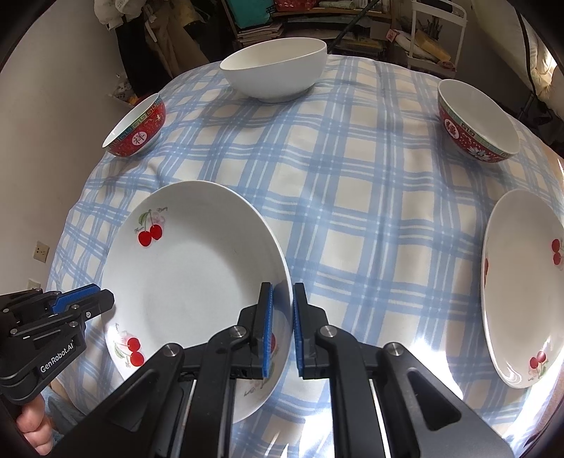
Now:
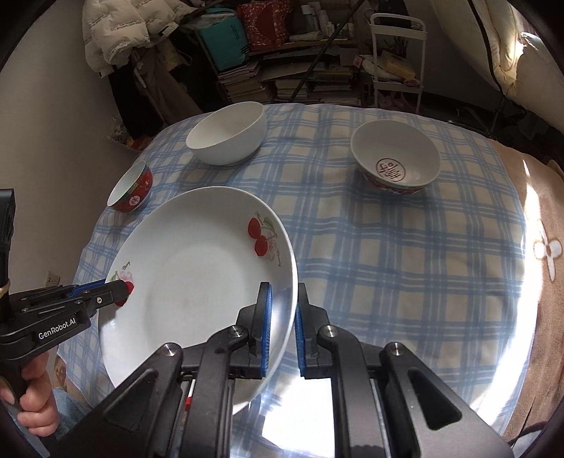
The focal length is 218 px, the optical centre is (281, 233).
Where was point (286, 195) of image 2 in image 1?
[361, 139]
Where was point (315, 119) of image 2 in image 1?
[373, 70]
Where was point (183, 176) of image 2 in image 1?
[209, 111]
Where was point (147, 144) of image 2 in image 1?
hidden
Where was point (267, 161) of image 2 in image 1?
[329, 99]
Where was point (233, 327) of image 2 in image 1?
on the gripper
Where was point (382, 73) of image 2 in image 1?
[417, 50]
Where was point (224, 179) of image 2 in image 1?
[270, 114]
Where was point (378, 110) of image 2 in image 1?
[433, 77]
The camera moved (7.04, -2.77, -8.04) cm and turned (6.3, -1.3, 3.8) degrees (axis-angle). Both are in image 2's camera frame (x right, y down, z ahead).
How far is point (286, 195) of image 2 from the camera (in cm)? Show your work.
Match in image 1: (361, 139)
Lens distortion: too large to triangulate
Estimated depth ≈ 27.6 cm
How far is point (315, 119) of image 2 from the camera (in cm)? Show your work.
Match in image 1: (373, 70)
Lens distortion: too large to triangulate
Estimated depth ≈ 34.4 cm
